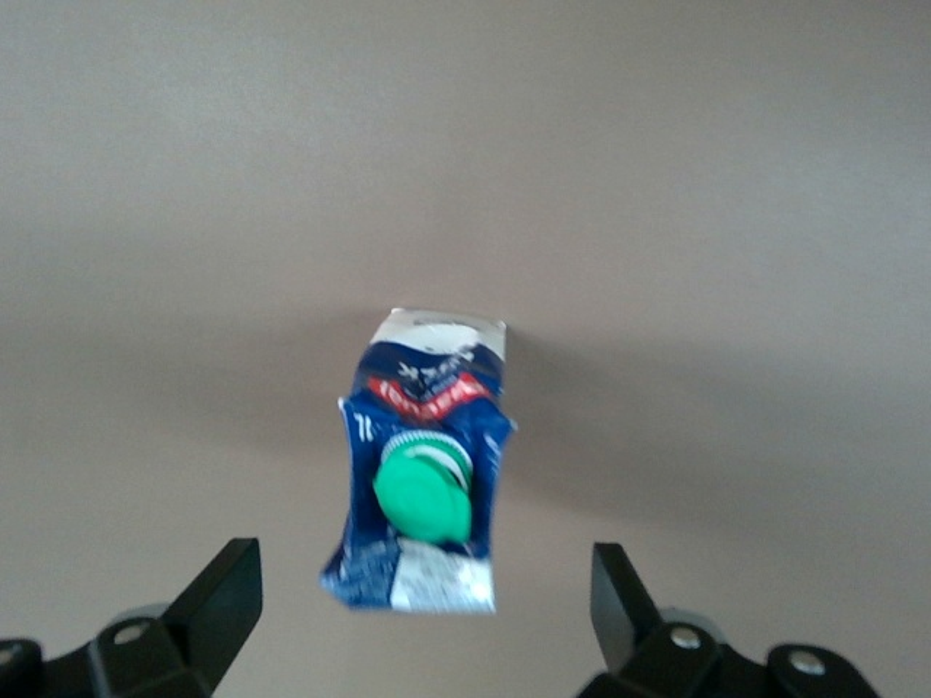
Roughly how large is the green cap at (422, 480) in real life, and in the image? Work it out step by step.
Real size ~ 3.6 cm
Edge pixels: (421, 539), (424, 430)
Size in the image = sqrt((424 - 421)**2 + (539 - 430)**2) = 109 px
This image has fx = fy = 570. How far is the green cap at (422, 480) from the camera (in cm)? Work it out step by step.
Distance from the camera = focal length * real size / size in the image = 570 * 3.6 / 109 = 18.8 cm
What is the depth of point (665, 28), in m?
0.325
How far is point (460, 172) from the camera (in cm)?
34.8
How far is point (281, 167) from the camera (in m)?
0.351
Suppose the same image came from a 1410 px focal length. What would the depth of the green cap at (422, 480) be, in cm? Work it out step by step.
Distance from the camera = focal length * real size / size in the image = 1410 * 3.6 / 109 = 46.6 cm
